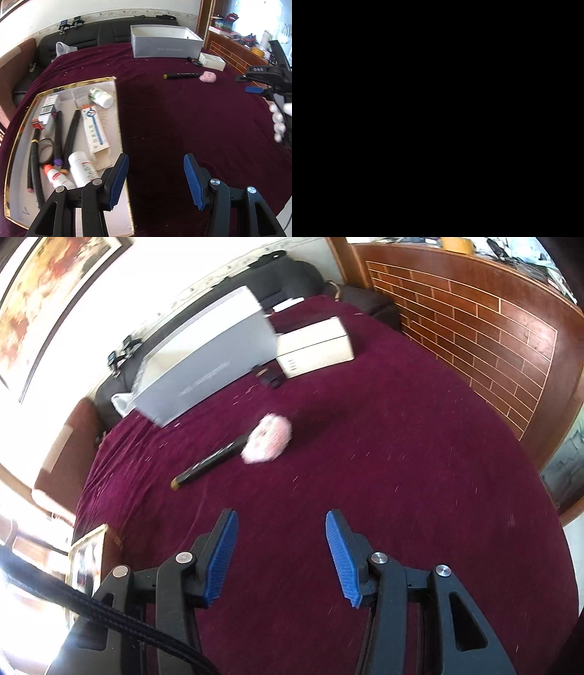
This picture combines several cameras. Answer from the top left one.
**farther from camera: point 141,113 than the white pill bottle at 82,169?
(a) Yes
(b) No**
a

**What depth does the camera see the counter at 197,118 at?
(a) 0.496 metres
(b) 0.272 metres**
b

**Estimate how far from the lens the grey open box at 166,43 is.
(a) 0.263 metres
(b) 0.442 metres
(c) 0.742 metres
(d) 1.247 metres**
b

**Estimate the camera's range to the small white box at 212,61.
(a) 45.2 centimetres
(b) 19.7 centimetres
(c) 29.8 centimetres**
a

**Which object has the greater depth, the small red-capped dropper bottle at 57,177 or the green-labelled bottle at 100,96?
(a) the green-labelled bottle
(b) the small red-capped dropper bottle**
a

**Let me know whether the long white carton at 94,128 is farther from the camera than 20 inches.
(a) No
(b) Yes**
a

